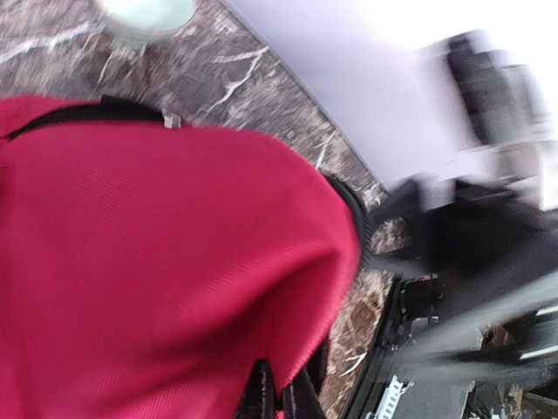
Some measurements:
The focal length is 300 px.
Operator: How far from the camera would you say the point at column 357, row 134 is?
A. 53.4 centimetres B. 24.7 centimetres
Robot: A.
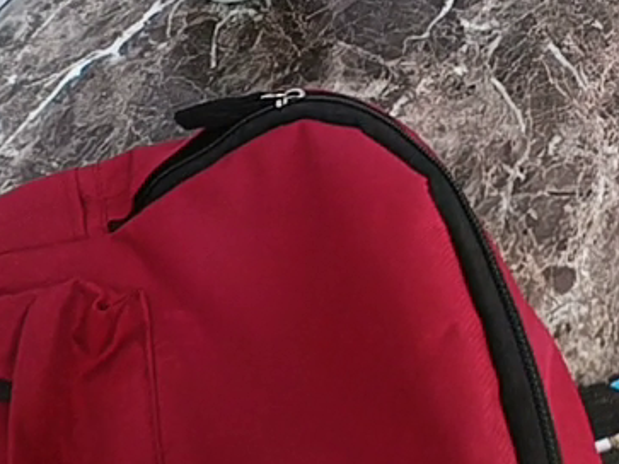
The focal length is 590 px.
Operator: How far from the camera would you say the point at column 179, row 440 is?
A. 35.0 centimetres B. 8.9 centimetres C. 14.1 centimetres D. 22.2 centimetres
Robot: D.
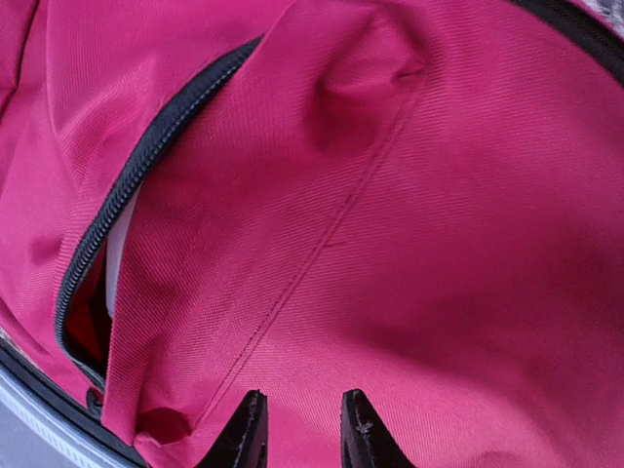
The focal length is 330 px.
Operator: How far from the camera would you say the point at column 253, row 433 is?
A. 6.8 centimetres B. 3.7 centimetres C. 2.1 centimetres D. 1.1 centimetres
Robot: A.
